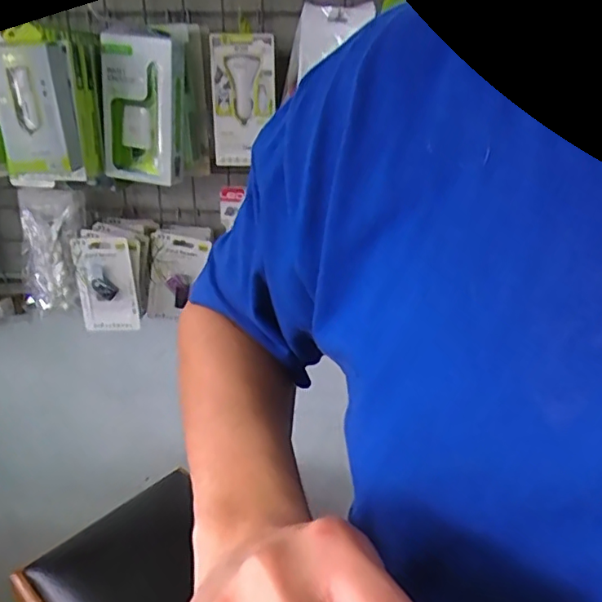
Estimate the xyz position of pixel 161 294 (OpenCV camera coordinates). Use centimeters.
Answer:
(-20.4, -1.0, 83.6)

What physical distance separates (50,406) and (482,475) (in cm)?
102.7

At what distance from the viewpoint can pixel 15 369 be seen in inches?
39.05

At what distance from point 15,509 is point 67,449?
0.18 meters

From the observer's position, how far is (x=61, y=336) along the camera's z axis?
39.80 inches

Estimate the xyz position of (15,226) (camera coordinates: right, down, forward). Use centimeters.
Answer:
(-46.7, -12.2, 93.8)

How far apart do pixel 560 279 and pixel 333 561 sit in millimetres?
114

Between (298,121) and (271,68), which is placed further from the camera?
(271,68)

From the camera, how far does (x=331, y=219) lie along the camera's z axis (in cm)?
25.8

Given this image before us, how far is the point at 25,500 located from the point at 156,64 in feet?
3.14

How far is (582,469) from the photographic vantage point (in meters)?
0.18

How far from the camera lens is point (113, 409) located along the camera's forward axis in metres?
1.12

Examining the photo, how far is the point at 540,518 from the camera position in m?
0.19

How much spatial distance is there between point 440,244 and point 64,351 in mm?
950

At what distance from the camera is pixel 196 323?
406 millimetres

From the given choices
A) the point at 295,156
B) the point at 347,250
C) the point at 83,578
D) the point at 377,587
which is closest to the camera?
the point at 377,587

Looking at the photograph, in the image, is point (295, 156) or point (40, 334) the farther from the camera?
point (40, 334)

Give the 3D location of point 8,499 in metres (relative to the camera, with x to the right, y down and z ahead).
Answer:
(-0.589, 0.400, 1.156)

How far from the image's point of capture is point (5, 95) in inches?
22.06

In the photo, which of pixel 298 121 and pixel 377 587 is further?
pixel 298 121

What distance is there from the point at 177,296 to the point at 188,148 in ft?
0.72

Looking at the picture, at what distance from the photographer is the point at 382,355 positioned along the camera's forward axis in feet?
0.77

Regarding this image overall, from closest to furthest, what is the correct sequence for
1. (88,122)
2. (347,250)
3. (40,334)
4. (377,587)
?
(377,587) < (347,250) < (88,122) < (40,334)
